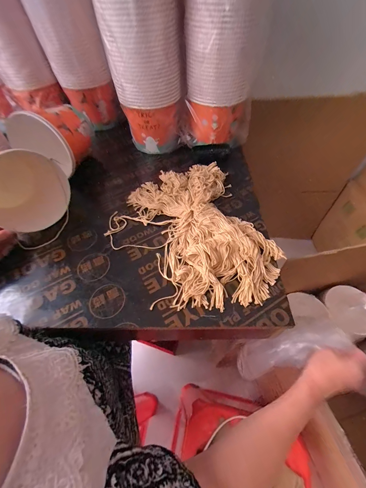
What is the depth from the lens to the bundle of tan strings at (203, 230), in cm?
44.9
